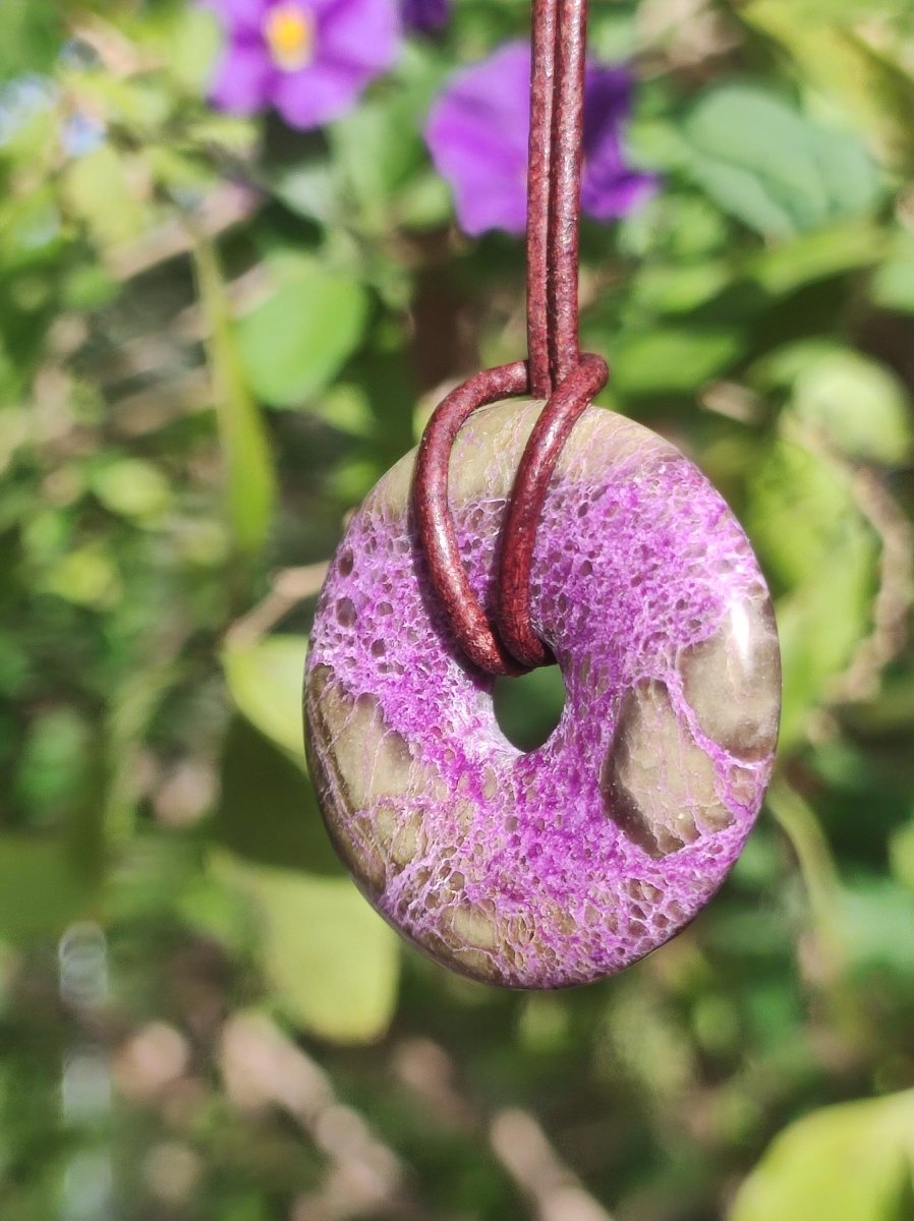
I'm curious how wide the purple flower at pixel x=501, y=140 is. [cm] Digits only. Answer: 2.5
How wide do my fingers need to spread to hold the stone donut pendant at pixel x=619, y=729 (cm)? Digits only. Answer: 4.1
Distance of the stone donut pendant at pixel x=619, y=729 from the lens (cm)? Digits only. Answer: 12.9
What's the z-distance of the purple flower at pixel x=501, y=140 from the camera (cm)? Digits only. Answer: 20.4
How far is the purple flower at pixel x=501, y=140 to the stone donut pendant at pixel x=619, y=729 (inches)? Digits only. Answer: 3.8
